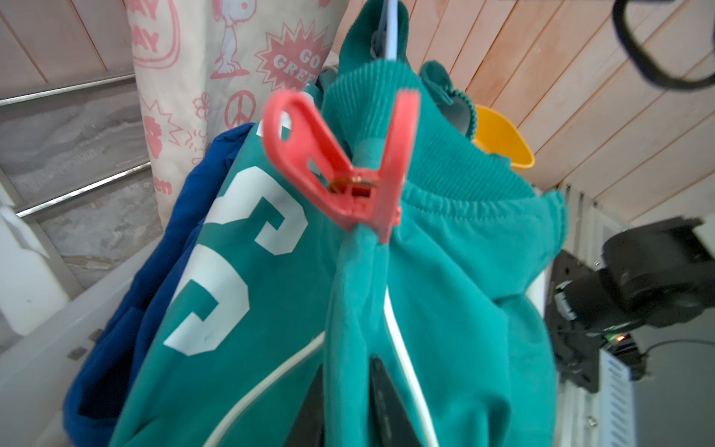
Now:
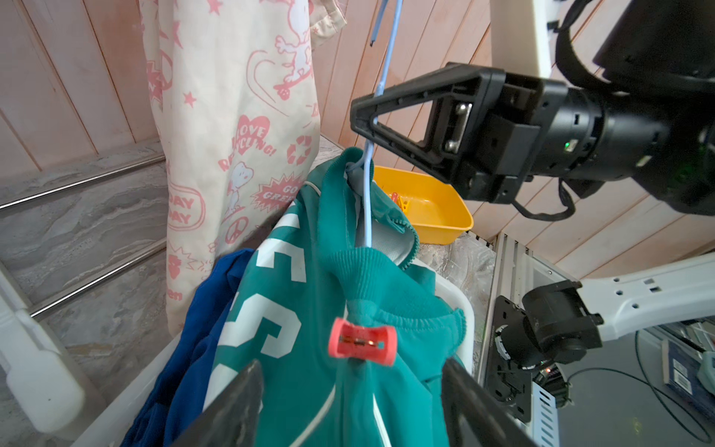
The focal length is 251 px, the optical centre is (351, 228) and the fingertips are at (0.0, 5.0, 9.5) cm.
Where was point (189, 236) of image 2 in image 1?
[164, 80]
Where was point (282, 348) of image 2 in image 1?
[283, 244]
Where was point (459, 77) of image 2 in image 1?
out of view
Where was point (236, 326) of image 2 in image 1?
[226, 202]
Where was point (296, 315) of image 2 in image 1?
[303, 212]
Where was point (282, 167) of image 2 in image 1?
[298, 4]
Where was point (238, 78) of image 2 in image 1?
out of view
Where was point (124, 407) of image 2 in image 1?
[93, 306]
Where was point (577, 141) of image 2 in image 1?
out of view
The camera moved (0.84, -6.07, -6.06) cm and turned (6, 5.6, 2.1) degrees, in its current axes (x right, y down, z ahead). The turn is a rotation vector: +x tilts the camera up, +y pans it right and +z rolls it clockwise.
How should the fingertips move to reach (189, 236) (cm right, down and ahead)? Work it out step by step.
Match in image 1: (164, 80)
Lens distortion: small
With the camera's turn undone = (164, 80) rotated by (-6, -5.6, -2.1) degrees = (130, 111)
Disparity in y = 111 − 236 = -125 px
Pixels from centre = 111 − 228 = -117 px
Depth = (focal length × move down − pixels from centre × move ahead) ÷ disparity = (251 × (-6.07) − (-117) × (-6.06)) ÷ (-125) = (-1523.57 − 709.02) ÷ (-125) = -2232.59 ÷ (-125) = 17.9 cm
Right of the camera = (x − centre x) × depth ÷ focal length = (189 − 351) × 17.9 ÷ 251 = -11.6 cm
Down from the camera = (y − centre y) × depth ÷ focal length = (236 − 228) × 17.9 ÷ 251 = 0.6 cm
Offset = (right, down, depth) − fingertips = (-11.6, 0.6, 17.9) − (0.0, 5.0, 9.5) = (-11.6, -4.4, 8.4) cm
If I closed now, would that point be between the fingertips? no
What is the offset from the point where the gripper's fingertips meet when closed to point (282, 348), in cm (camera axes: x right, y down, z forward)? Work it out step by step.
Match in image 1: (283, 244)
Lens distortion: small, but non-square pixels can throw off triangulation
Depth by eye ≈ 17.8 cm
Right of the camera ≈ -4.9 cm
Down from the camera ≈ 8.0 cm
Offset = (right, down, depth) − fingertips = (-4.9, 8.0, 17.8) − (0.0, 5.0, 9.5) = (-4.9, 3.0, 8.3) cm
If I closed now, would that point be between the fingertips? no
